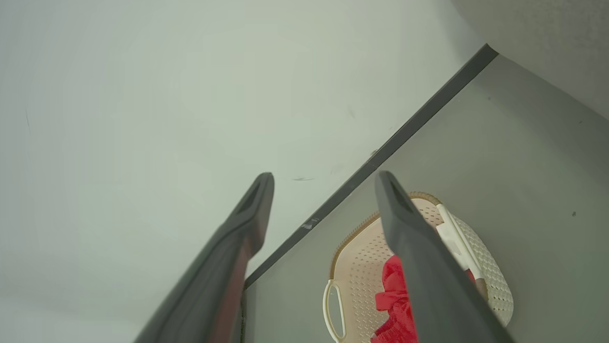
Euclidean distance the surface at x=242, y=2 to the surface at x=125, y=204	0.71 m.
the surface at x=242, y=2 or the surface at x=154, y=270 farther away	The surface at x=154, y=270.
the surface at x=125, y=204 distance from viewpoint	0.81 m.
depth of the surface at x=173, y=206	0.84 m.
